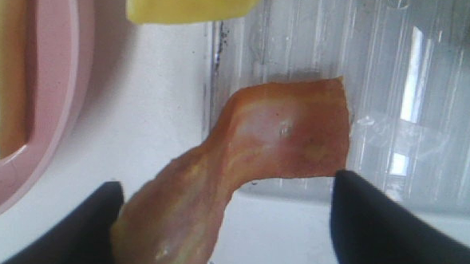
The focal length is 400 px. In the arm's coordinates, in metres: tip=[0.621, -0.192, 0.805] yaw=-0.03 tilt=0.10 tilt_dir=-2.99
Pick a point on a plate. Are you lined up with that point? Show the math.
Plate: at (60, 19)
Spot straight below the gripper: (221, 204)
Gap right in the image ~ -0.071 m
Gap up in the image ~ 0.043 m
Image right, in the arm's axes = (cos(yaw), sin(yaw)) = (cos(-0.03), sin(-0.03)) = (1.000, -0.030)
Image up, in the arm's axes = (-sin(yaw), cos(yaw)) = (0.030, 1.000)
Move = gap right * image right + gap up * image up = -0.071 * (1.000, -0.030) + 0.043 * (0.030, 1.000) = (-0.070, 0.045) m
New position = tip + move = (0.621, -0.192) + (-0.070, 0.045) = (0.551, -0.147) m
Distance to move = sqrt((-0.070)**2 + 0.045**2) = 0.083 m
Lined up (within 0.02 m)? 0.083 >= 0.02, so no
